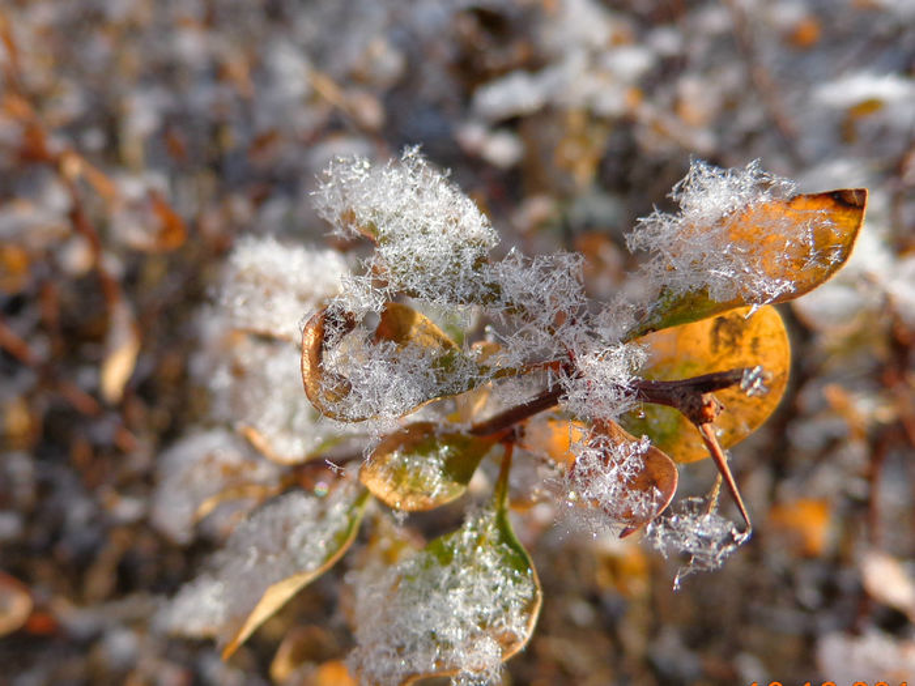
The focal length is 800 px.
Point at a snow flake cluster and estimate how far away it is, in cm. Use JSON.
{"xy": [726, 235], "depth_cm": 5.8}
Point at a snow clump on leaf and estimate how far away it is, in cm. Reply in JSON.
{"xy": [445, 609], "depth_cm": 6.6}
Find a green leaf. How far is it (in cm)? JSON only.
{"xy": [774, 254], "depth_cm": 5.7}
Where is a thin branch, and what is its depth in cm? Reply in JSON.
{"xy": [724, 469], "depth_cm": 5.6}
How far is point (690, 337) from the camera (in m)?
0.067
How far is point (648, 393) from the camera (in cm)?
6.0
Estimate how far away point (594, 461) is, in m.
0.058
